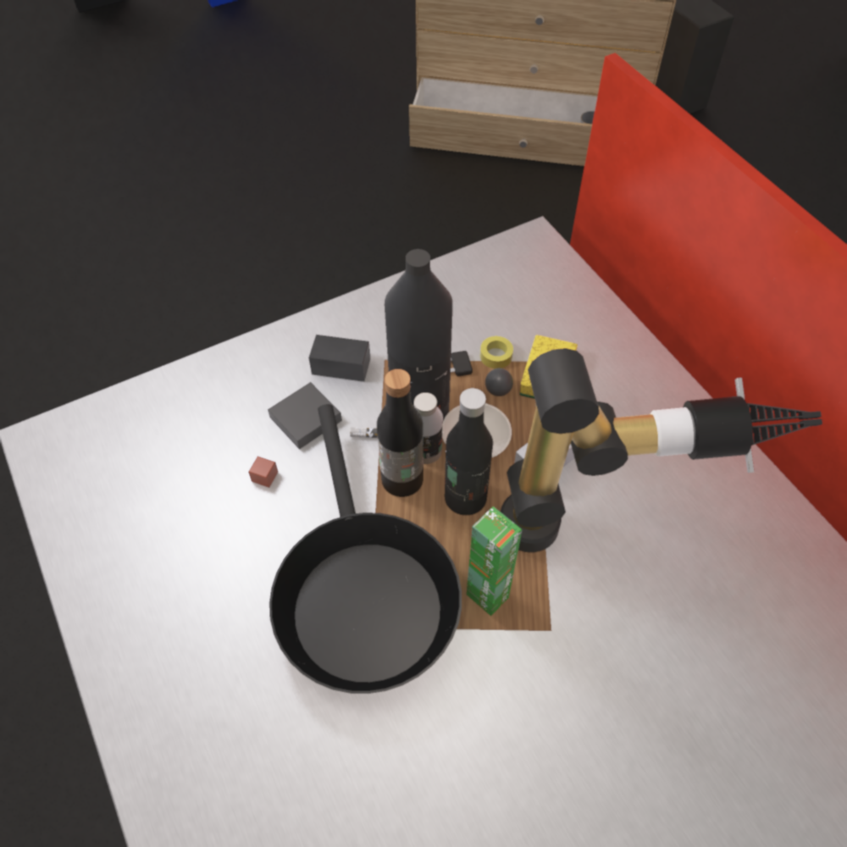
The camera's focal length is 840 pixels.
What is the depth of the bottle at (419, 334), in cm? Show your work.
Real size: about 8.3 cm
Opposite edges: (386, 333), (450, 335)
Size in the image = sqrt((450 - 386)^2 + (335 - 333)^2) = 64 px
Distance from the camera = focal length * real size / size in the image = 840 * 8.3 / 64 = 108.9 cm
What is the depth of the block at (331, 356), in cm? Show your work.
Real size: about 9.0 cm
Opposite edges: (310, 354), (369, 361)
Size in the image = sqrt((369 - 310)^2 + (361 - 354)^2) = 59 px
Distance from the camera = focal length * real size / size in the image = 840 * 9.0 / 59 = 128.1 cm
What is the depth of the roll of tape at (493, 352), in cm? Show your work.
Real size: about 5.0 cm
Opposite edges: (480, 352), (512, 352)
Size in the image = 512 - 480 = 32 px
Distance from the camera = focal length * real size / size in the image = 840 * 5.0 / 32 = 131.2 cm
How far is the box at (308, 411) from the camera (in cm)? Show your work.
Real size: about 8.2 cm
Opposite edges: (281, 430), (327, 399)
Size in the image = sqrt((327 - 281)^2 + (430 - 399)^2) = 55 px
Distance from the camera = focal length * real size / size in the image = 840 * 8.2 / 55 = 125.2 cm
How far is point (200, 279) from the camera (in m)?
2.544
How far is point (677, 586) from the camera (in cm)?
109.8
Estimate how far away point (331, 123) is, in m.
2.983
